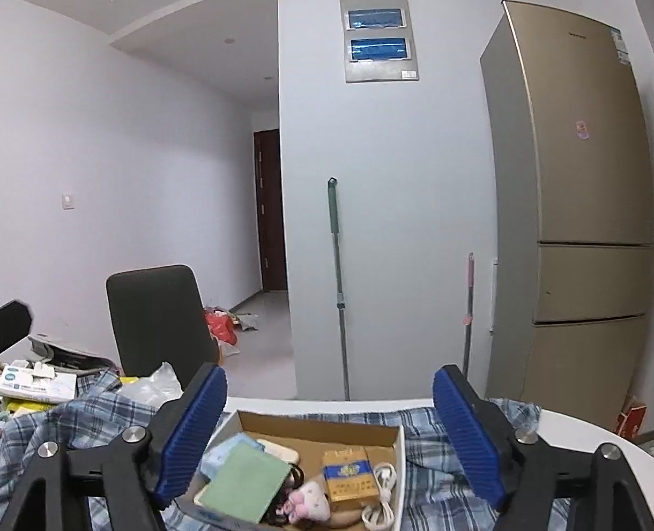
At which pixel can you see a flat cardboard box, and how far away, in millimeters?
[317,423], 411 millimeters

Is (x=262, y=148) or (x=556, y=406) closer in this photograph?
(x=556, y=406)

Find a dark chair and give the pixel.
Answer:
[155, 321]

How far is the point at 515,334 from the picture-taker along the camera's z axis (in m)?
1.046

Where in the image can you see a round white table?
[650,480]

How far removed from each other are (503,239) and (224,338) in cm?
213.6

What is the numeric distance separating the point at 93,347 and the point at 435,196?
208.7 centimetres

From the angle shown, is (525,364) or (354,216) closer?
(525,364)

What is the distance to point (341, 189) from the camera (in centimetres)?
141.1

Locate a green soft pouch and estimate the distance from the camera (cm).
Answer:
[245, 482], 29.8 cm

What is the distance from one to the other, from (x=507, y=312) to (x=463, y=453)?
1283mm

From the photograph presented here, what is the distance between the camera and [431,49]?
1218 millimetres

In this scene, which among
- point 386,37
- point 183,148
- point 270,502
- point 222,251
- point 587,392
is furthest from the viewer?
point 222,251

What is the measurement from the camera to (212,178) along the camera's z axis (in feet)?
10.370

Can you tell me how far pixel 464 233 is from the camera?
52.43 inches

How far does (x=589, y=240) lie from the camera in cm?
77.7

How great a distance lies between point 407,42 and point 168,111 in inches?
81.71

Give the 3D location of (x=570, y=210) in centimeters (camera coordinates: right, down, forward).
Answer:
(73.0, -17.3, 78.2)

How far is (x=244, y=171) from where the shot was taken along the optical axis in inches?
153.84

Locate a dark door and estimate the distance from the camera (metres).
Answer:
[269, 212], 4.250 metres

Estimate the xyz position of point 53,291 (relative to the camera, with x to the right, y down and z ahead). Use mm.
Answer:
(-1508, 121, 1352)

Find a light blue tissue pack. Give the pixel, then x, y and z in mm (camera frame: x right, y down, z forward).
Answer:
(223, 451), at (-126, 224, 338)

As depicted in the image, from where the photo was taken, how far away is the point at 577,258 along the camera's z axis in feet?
2.622
